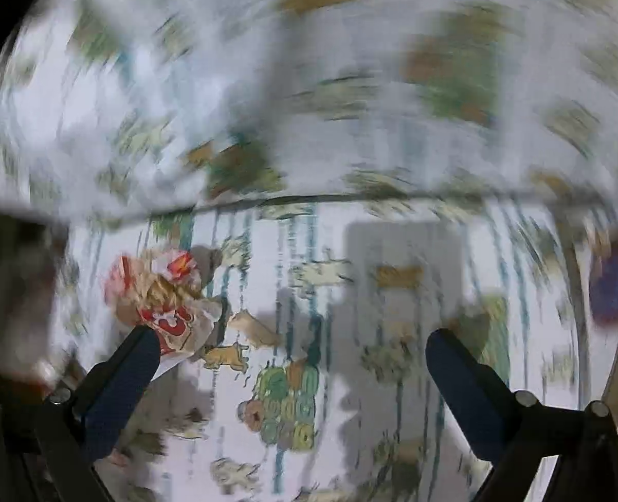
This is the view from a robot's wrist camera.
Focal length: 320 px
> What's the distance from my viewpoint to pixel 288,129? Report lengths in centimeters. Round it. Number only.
18
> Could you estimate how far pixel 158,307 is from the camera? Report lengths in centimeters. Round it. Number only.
21
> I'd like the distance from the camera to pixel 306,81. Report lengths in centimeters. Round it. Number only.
14
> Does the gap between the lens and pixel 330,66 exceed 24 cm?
No.
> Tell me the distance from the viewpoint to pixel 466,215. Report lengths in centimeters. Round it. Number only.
25
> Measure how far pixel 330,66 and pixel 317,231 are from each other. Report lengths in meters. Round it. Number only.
0.16
